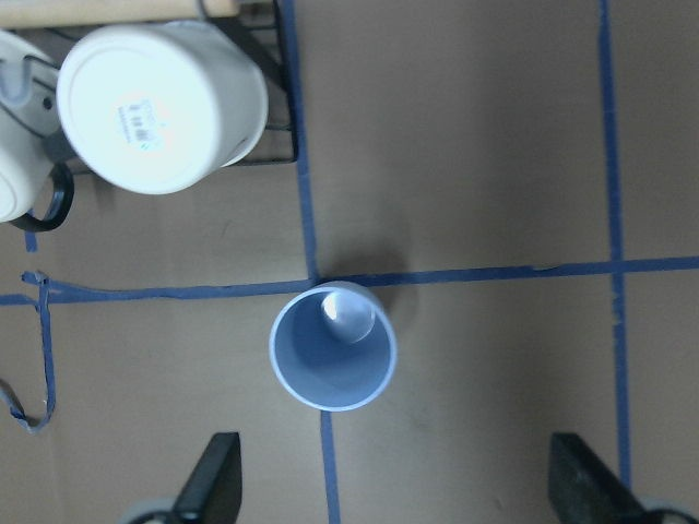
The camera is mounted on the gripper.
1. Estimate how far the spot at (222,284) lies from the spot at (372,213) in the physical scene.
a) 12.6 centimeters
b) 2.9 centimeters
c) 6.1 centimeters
a
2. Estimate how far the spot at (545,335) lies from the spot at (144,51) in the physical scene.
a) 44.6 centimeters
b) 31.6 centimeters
b
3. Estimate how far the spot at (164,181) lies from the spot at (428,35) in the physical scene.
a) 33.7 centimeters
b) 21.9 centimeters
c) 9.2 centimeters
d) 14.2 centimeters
b
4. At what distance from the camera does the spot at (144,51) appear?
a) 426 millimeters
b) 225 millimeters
b
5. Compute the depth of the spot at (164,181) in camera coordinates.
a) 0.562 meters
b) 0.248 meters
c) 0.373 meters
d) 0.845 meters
b
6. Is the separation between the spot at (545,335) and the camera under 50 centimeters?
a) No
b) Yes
b
